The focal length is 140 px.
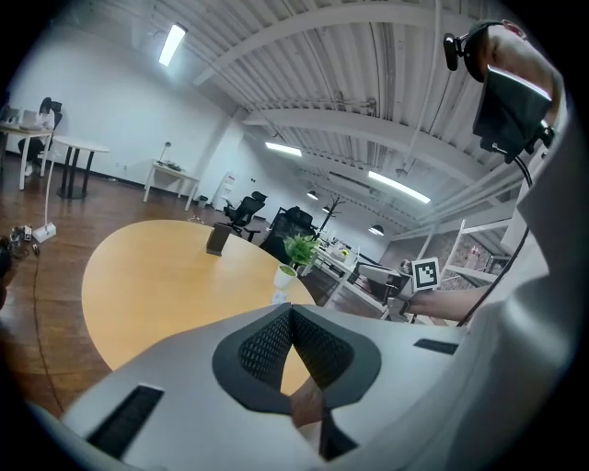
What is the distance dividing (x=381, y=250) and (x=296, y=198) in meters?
4.28

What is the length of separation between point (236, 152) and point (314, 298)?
14.883ft

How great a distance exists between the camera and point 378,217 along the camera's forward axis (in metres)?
5.07

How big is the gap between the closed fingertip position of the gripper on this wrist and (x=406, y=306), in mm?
309

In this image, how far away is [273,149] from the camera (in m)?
4.62

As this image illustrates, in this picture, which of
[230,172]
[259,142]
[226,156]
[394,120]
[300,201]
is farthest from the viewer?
[300,201]

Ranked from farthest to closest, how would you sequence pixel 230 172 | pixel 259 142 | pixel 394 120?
pixel 259 142, pixel 230 172, pixel 394 120

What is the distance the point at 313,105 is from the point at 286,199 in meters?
4.26

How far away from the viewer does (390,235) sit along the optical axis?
485.7cm

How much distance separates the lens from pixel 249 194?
16.930ft

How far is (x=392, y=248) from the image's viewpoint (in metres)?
4.79

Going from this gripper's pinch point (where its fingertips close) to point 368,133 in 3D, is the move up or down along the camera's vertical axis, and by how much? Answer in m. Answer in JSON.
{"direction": "up", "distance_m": 1.549}

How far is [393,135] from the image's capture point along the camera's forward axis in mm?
1505

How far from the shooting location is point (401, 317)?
0.24 m

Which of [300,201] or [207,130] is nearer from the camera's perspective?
[207,130]

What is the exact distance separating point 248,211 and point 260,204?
295 millimetres

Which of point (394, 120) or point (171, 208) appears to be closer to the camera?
point (394, 120)

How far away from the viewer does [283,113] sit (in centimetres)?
248.9

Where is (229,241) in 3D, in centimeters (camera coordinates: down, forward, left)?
(6.8, 89.6, 41.4)

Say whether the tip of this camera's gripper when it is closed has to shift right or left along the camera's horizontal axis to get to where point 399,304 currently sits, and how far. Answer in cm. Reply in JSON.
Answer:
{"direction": "right", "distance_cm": 24.2}

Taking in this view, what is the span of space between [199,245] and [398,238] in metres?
6.27

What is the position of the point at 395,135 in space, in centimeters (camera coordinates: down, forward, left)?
(-139.7, 149.2, -152.1)

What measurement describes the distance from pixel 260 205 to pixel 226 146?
87.59 inches

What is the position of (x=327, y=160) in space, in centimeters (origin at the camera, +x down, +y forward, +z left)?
(-223.6, 401.2, -114.7)

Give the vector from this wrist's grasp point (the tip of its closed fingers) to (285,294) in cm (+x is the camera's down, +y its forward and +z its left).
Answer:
(20.4, 42.3, 2.8)

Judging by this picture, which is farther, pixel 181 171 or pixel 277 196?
pixel 277 196

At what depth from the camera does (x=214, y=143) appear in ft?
10.39
